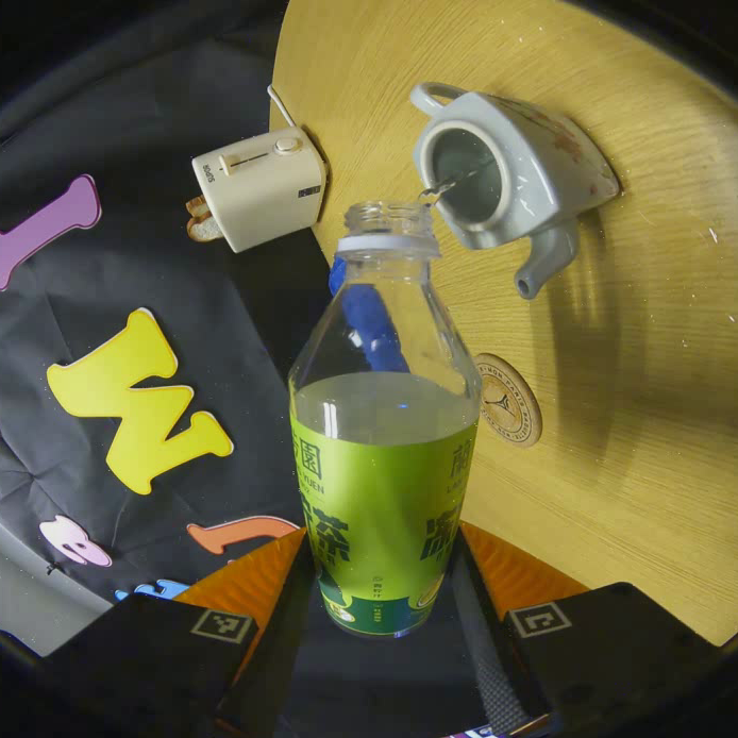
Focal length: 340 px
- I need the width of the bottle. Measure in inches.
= 2.0
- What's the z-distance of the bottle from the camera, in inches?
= 3.3
